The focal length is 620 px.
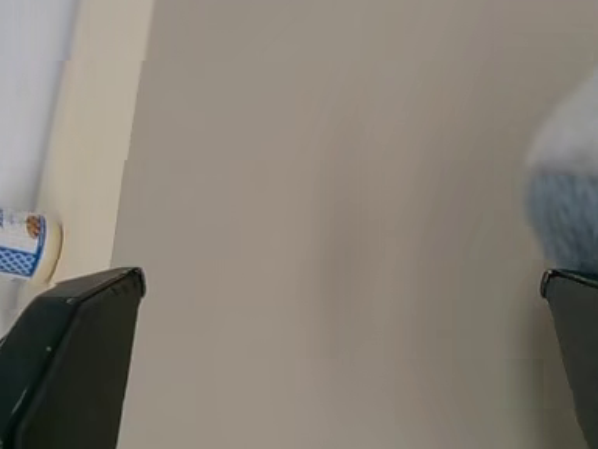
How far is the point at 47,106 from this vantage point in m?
0.698

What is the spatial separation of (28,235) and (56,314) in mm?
520

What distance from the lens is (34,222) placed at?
0.554m

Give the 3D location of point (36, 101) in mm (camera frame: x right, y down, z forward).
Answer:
(-297, -139, 690)

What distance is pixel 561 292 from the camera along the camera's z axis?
0.312ft

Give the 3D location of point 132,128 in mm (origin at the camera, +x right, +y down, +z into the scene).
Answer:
(-129, -75, 477)

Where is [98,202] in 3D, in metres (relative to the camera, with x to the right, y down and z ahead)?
(-0.162, -0.018, 0.495)

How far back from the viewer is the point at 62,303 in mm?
75

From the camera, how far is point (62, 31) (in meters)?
0.729

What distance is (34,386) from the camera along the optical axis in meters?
0.063

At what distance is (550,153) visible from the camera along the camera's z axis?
0.340ft

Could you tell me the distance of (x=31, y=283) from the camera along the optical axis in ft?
1.849

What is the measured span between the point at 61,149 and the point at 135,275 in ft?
1.900

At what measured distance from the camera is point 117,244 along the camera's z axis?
1.453ft
